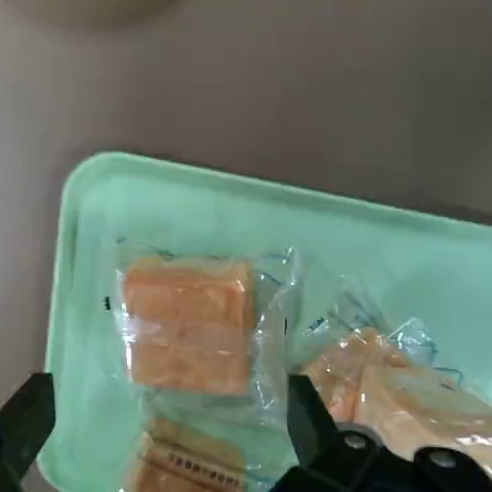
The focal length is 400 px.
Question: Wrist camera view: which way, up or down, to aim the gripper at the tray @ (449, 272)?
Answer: up

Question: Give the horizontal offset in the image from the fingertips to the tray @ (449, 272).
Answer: right: 17.6 centimetres

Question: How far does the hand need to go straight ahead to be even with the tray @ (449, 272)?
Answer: approximately 11.3 centimetres

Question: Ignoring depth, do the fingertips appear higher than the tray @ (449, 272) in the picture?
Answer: no

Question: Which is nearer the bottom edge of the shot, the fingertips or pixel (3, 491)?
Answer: pixel (3, 491)

